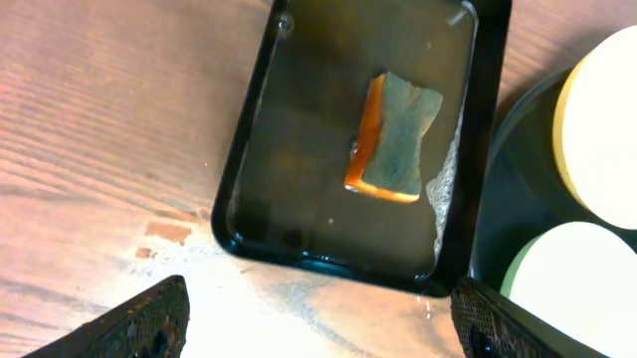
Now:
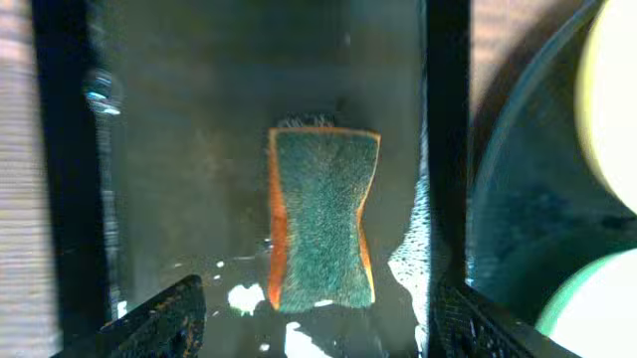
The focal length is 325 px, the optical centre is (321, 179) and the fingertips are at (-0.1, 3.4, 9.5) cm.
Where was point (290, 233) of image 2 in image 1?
[382, 131]
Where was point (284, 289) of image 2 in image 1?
[369, 166]
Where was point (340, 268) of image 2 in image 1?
[404, 168]
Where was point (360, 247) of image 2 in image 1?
[418, 162]
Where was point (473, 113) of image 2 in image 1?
[496, 108]
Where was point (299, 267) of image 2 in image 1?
[382, 155]
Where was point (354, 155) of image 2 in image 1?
[427, 101]
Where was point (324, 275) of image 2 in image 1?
[395, 168]
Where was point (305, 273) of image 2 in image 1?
[384, 161]
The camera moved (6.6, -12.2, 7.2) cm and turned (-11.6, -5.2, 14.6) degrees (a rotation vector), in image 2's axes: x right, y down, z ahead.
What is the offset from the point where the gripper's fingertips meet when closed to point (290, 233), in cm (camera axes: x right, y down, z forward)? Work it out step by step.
Same point in image 1: (382, 131)
Lens distortion: small
Without the rotation = (382, 131) rotated by (11.6, 5.2, -14.6) degrees = (393, 40)
Disparity in y = 40 − 233 = -193 px
Pixels from centre = 40 − 179 = -139 px
Depth = (focal length × move down − pixels from centre × move ahead) ÷ disparity = (325 × (-12.2) − (-139) × 7.2) ÷ (-193) = (-3965 − (-1000.8)) ÷ (-193) = -2964.2 ÷ (-193) = 15.4 cm
Right of the camera = (x − centre x) × depth ÷ focal length = (290 − 321) × 15.4 ÷ 325 = -1.5 cm
Down from the camera = (y − centre y) × depth ÷ focal length = (233 − 179) × 15.4 ÷ 325 = 2.6 cm
From the fingertips = (right, down, depth) − fingertips = (-1.5, 2.6, 15.4) − (-0.1, 3.4, 9.5) = (-1.4, -0.8, 5.9) cm
Between the fingers? no
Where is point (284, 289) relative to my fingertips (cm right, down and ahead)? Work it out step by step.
Same point in image 1: (369, 166)
Lens distortion: small
Without the rotation = (369, 166) rotated by (11.6, 5.2, -14.6) degrees = (388, 82)
Disparity in y = 82 − 289 = -207 px
Pixels from centre = 82 − 179 = -97 px
Depth = (focal length × move down − pixels from centre × move ahead) ÷ disparity = (325 × (-12.2) − (-97) × 7.2) ÷ (-207) = (-3965 − (-698.4)) ÷ (-207) = -3266.6 ÷ (-207) = 15.8 cm
Right of the camera = (x − centre x) × depth ÷ focal length = (284 − 321) × 15.8 ÷ 325 = -1.8 cm
Down from the camera = (y − centre y) × depth ÷ focal length = (289 − 179) × 15.8 ÷ 325 = 5.3 cm
From the fingertips = (right, down, depth) − fingertips = (-1.8, 5.3, 15.8) − (-0.1, 3.4, 9.5) = (-1.7, 1.9, 6.3) cm
Between the fingers? no
